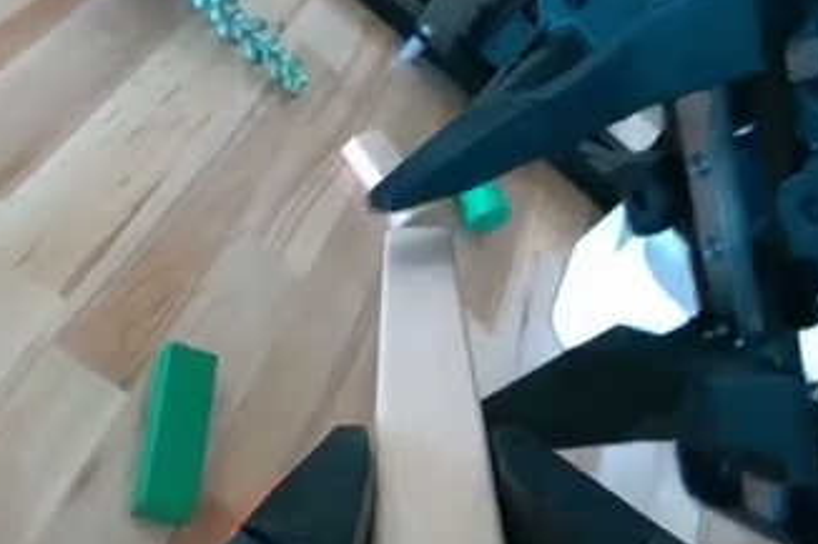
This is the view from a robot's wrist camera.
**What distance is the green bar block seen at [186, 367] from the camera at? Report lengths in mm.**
353 millimeters.

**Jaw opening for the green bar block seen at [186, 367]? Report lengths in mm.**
25 millimeters.

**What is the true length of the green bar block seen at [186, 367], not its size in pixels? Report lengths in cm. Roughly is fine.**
8 centimeters.

